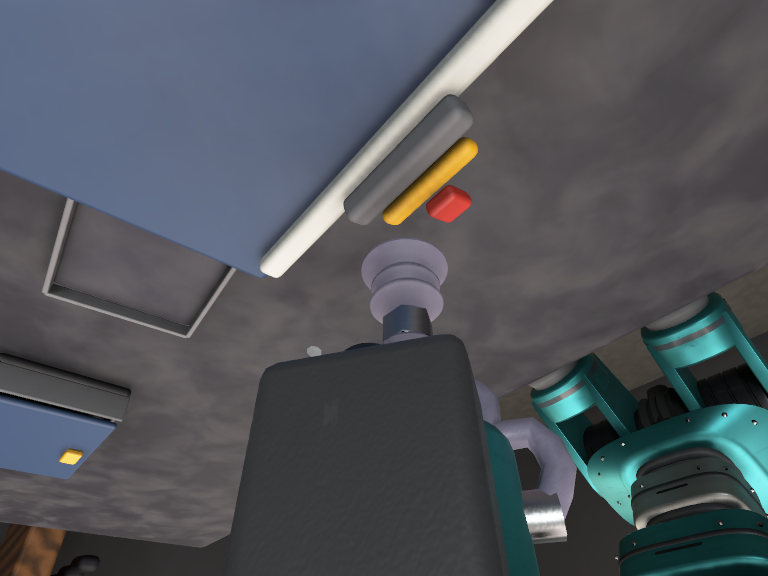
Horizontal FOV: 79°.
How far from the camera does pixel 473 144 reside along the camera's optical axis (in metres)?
0.142

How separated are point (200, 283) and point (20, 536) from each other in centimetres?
119.1

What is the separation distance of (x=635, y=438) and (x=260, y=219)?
60.8cm

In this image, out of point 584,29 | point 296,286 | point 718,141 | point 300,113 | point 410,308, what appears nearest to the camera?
point 410,308

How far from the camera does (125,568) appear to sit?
1554 mm

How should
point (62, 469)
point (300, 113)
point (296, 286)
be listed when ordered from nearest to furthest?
point (300, 113) → point (296, 286) → point (62, 469)

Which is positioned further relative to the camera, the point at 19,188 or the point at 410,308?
the point at 19,188

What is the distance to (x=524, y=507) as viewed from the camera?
82 millimetres

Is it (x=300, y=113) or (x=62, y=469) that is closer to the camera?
(x=300, y=113)

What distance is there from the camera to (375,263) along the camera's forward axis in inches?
5.09

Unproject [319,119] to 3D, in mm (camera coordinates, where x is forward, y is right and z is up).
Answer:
(146, -20, 53)

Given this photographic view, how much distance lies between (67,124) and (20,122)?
1.3 centimetres

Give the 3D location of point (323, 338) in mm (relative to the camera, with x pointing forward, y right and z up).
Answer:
(331, -43, -36)

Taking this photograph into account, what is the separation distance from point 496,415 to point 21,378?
355mm

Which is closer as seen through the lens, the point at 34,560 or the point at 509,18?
the point at 509,18

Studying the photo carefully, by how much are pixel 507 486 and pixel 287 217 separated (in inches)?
4.98

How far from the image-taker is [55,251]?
24.0 cm

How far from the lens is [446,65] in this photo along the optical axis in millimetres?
130

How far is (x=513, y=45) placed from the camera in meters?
0.187

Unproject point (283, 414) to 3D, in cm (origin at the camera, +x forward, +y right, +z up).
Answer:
(6.4, -1.4, -1.7)

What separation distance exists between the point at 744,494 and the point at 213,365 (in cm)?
55.0

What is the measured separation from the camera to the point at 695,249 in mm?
280

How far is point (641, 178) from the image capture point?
0.785 feet
